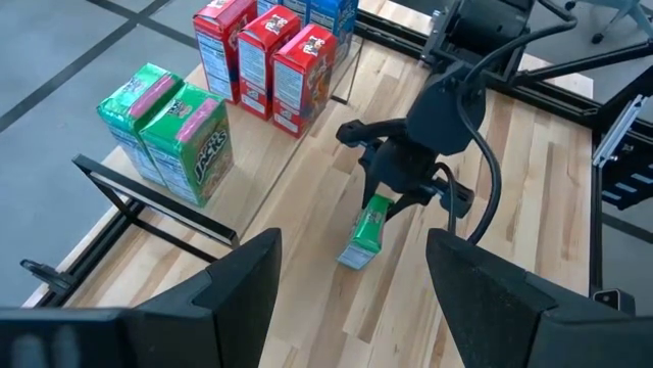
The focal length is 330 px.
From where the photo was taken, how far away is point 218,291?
0.211 ft

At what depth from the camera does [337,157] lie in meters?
0.623

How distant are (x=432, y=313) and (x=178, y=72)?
5.919 ft

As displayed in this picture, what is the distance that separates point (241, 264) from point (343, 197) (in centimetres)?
50.8

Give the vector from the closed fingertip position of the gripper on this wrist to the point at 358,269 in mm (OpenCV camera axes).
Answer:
(37, 112, 414)

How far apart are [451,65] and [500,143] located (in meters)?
0.488

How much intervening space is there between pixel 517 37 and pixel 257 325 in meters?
0.329

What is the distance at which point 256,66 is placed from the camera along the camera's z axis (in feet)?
1.246

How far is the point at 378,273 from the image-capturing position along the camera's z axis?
0.525 metres

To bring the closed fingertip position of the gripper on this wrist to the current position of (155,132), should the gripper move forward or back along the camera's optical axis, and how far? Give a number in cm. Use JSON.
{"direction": "forward", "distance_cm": 17.6}

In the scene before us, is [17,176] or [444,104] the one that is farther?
[17,176]

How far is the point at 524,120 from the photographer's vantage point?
73.8cm

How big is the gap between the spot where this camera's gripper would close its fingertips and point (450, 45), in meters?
0.277

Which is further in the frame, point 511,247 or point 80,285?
point 511,247

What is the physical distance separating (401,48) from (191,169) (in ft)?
2.118

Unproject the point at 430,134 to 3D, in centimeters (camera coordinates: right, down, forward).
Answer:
(9.0, -4.6, 29.3)

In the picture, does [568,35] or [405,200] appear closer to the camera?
[405,200]

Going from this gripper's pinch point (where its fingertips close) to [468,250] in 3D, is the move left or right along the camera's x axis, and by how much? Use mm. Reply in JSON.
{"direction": "right", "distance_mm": 27}

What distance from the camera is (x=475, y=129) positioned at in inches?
10.88

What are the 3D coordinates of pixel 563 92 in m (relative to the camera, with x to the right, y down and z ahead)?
(0.555, -0.222, 0.772)

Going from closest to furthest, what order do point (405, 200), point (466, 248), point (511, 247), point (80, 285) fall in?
1. point (466, 248)
2. point (405, 200)
3. point (80, 285)
4. point (511, 247)

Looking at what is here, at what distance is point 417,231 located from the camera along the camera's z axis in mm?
570

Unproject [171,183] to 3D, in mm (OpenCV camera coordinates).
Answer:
(-167, -3, 350)

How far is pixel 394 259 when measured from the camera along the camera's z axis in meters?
0.540

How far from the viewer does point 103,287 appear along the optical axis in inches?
18.24

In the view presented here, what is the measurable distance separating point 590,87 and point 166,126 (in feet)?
3.170

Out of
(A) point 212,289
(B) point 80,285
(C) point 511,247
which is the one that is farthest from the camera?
(C) point 511,247
